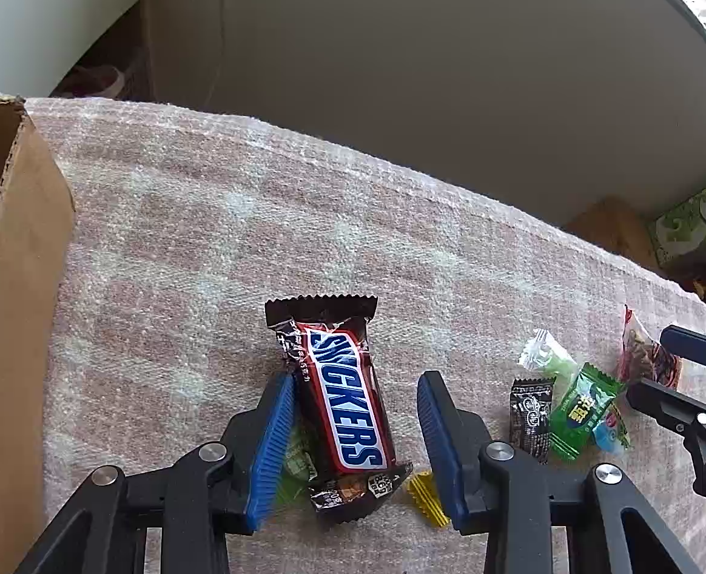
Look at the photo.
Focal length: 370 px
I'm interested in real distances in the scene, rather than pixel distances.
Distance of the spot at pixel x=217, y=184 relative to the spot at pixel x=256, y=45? 45.1cm.
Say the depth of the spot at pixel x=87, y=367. 11.3cm.
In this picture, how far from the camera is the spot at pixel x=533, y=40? 40.1cm.
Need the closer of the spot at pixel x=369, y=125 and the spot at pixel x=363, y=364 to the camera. The spot at pixel x=363, y=364.
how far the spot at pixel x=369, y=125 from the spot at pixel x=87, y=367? 59.3cm.
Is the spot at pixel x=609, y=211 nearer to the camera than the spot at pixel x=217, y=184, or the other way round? The spot at pixel x=217, y=184.
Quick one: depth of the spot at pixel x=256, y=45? 46.0cm.
